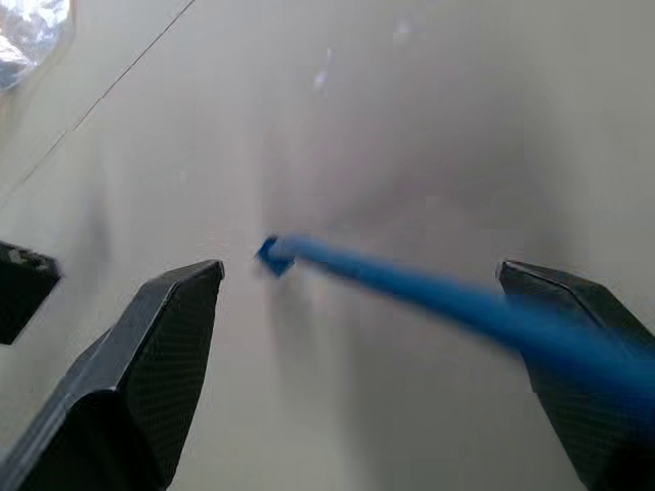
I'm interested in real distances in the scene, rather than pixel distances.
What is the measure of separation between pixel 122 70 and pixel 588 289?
275mm

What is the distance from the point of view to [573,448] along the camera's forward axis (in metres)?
0.071

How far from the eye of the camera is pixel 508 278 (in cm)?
8.7

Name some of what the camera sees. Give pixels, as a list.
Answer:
- blue Ethernet cable [409, 289]

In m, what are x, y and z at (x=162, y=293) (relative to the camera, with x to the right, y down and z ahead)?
(-0.029, 0.009, 0.072)

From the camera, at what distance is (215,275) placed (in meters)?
0.093

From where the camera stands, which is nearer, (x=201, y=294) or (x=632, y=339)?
(x=632, y=339)

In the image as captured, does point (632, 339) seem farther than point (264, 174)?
No

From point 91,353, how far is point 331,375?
0.069 metres

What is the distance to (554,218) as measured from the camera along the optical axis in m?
0.093

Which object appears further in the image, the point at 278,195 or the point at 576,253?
the point at 278,195

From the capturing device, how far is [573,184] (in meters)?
0.093

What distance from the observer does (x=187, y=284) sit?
3.05 inches

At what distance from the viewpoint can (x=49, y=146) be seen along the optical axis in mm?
304

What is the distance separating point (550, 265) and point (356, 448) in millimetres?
67

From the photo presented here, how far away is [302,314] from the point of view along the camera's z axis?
4.92 inches

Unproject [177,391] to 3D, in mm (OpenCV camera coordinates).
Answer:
(-26, 27, 73)
